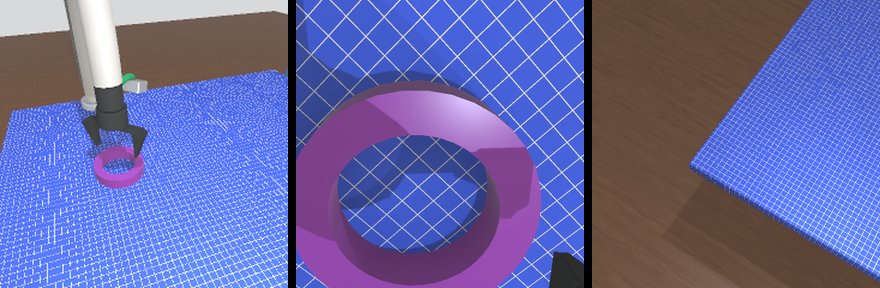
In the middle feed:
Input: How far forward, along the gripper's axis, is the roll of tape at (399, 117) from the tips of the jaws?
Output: Roughly 0.033 metres
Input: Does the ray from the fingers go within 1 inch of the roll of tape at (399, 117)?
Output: No
